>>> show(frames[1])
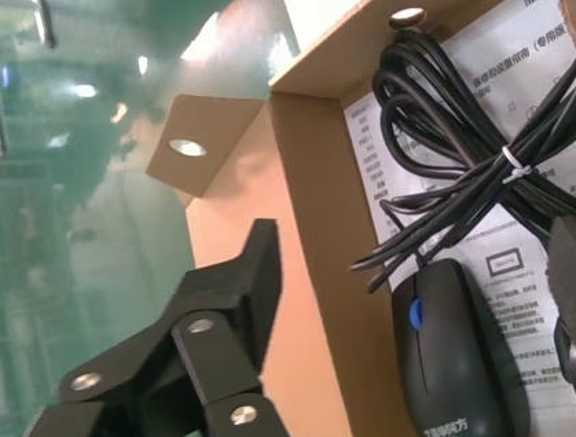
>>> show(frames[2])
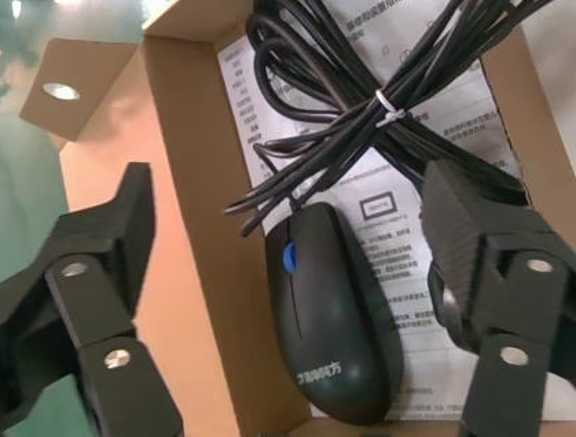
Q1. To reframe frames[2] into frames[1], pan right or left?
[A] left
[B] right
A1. [A] left

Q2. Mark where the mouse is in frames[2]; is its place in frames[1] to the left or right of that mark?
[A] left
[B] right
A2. [B] right

